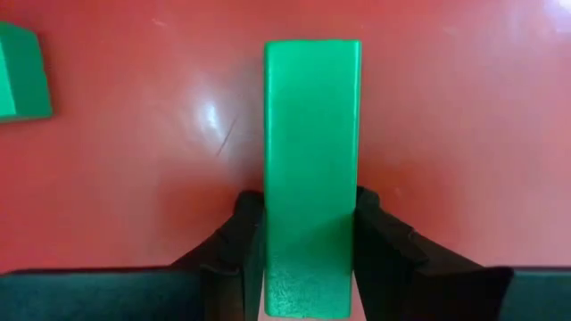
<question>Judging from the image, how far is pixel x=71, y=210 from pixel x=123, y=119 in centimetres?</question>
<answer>4cm</answer>
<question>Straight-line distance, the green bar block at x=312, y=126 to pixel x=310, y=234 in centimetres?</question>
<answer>3cm</answer>
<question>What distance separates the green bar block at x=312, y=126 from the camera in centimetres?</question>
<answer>9cm</answer>
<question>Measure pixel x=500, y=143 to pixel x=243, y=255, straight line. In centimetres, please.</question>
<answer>11cm</answer>
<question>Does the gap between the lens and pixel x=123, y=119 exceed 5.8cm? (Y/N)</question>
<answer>Y</answer>
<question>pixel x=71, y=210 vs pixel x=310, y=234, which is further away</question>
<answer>pixel x=71, y=210</answer>
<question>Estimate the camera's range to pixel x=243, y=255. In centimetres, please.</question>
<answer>6cm</answer>
